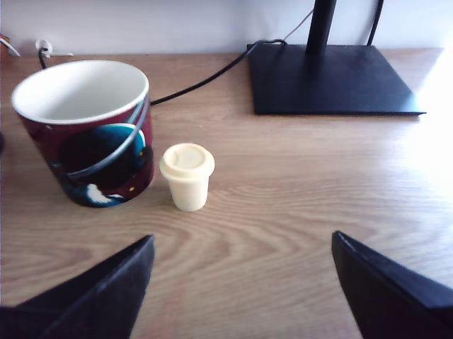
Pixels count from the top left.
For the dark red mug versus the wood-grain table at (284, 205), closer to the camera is the dark red mug.
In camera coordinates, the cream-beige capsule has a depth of 8 inches.
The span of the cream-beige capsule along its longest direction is 2 inches.
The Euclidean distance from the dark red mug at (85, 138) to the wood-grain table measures 6 inches.
